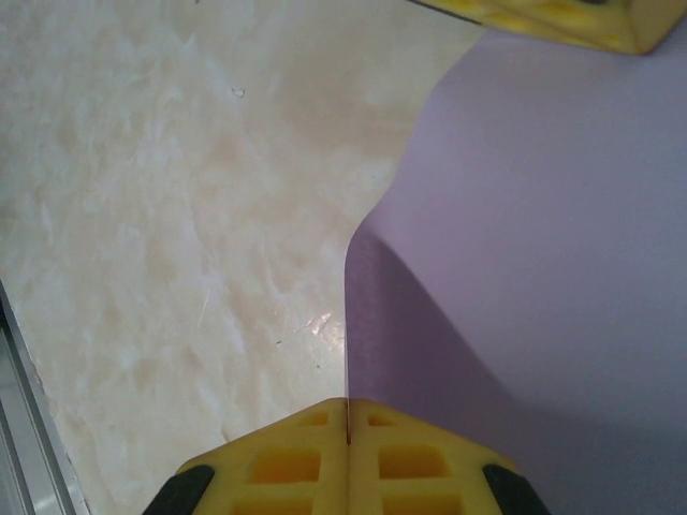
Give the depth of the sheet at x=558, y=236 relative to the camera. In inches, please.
About 4 in
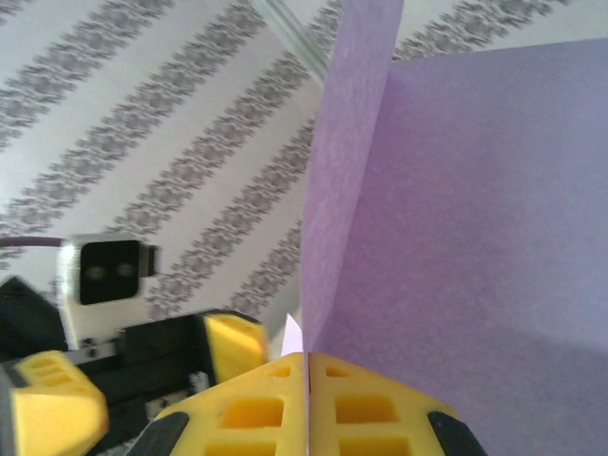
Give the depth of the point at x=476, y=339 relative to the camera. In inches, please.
About 8 in
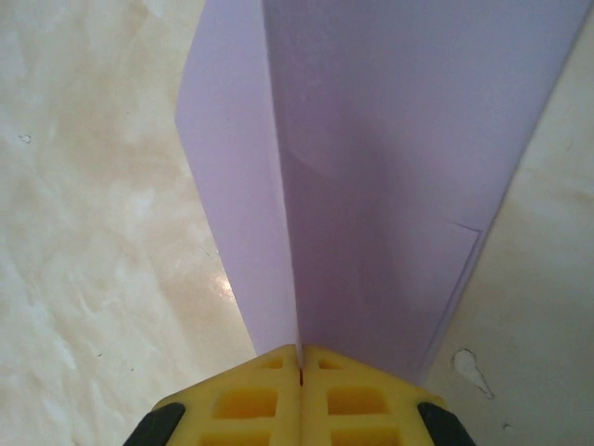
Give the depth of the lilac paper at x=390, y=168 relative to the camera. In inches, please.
About 3 in
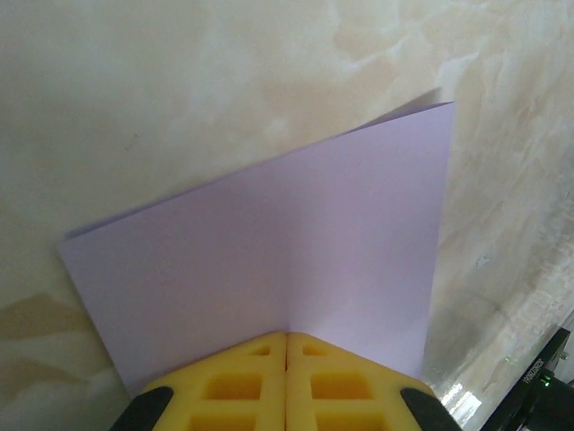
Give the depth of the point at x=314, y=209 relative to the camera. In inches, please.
About 3 in
